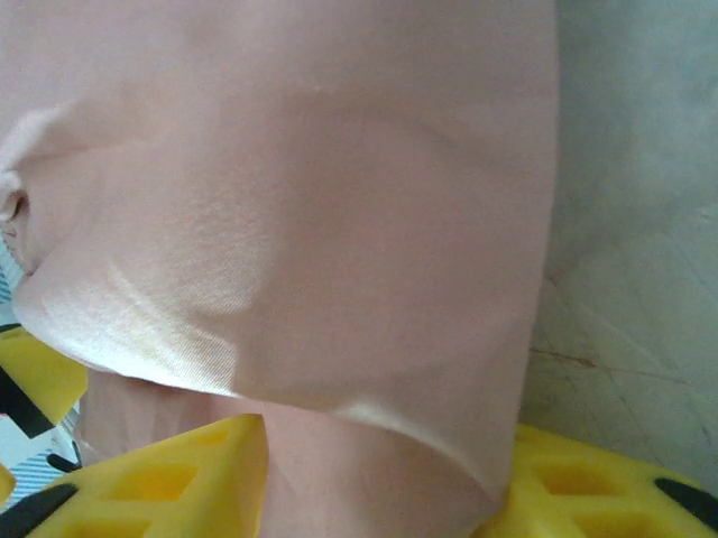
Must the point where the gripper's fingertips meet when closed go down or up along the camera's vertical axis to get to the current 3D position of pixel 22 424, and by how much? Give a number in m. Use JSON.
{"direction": "down", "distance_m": 0.048}

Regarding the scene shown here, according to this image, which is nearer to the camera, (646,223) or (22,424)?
(646,223)

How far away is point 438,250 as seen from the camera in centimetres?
7.2

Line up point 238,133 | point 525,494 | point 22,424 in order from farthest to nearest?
point 22,424 → point 238,133 → point 525,494

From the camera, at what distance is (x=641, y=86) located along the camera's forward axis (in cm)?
6.1

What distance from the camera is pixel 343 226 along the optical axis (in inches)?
2.97

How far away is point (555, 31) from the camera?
0.066 meters

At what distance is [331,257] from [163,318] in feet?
0.126

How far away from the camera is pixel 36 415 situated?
23.5 centimetres

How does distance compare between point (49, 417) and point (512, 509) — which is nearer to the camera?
point (512, 509)

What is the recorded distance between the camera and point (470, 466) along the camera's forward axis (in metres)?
0.070

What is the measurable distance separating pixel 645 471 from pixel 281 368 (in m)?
0.059

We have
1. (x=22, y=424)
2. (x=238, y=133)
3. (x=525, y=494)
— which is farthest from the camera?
(x=22, y=424)

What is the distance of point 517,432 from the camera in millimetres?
79

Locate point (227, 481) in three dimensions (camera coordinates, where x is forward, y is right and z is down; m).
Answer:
(0.070, -0.020, 0.034)

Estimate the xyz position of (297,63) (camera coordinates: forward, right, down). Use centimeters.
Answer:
(7.6, -1.0, -3.6)

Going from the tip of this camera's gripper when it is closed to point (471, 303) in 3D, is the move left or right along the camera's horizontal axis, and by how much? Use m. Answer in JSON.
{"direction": "right", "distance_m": 0.018}

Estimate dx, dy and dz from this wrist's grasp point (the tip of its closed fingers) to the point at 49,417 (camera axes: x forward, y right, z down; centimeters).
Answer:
(14.5, -16.7, 4.5)

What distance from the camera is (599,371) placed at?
3.05 inches

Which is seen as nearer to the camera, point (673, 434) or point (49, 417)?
point (673, 434)

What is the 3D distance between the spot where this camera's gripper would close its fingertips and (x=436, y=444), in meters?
0.026

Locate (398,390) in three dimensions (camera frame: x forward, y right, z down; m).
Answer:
(0.072, 0.007, 0.020)

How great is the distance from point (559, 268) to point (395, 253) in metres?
0.029

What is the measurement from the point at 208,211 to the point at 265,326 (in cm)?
2.5

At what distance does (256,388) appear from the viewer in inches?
3.20
